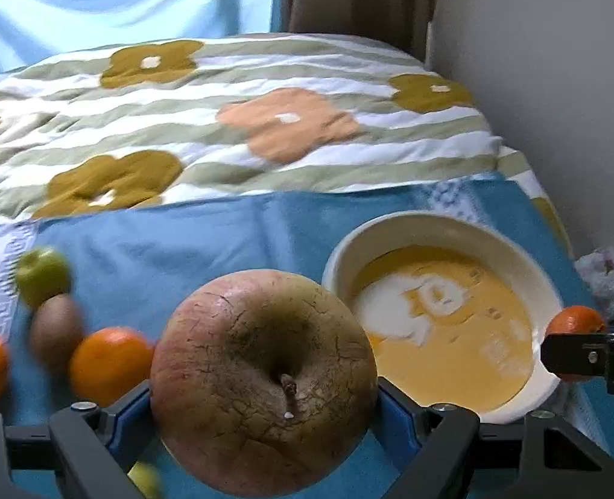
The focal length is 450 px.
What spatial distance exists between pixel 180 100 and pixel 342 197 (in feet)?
2.159

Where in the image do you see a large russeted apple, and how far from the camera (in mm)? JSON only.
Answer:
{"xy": [264, 380], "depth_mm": 115}

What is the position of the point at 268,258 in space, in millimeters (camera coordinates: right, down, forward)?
(-34, 8, 389)

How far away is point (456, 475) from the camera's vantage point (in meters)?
0.073

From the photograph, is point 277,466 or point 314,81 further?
point 314,81

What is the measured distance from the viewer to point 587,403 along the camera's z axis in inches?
12.02

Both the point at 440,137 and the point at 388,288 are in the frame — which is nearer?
the point at 388,288

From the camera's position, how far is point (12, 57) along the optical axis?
1.288 meters

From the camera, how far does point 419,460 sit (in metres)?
0.077

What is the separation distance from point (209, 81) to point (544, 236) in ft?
2.852

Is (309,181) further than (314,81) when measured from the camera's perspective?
No

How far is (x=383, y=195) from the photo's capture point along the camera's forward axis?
472mm

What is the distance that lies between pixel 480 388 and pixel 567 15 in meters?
0.976

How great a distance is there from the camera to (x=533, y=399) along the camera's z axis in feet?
0.902

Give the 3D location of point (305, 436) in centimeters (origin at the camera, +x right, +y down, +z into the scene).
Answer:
(0.0, 4.8, 10.9)

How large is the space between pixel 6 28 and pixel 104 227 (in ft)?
4.670

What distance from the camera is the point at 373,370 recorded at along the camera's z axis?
0.127 meters

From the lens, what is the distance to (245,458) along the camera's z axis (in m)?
0.105
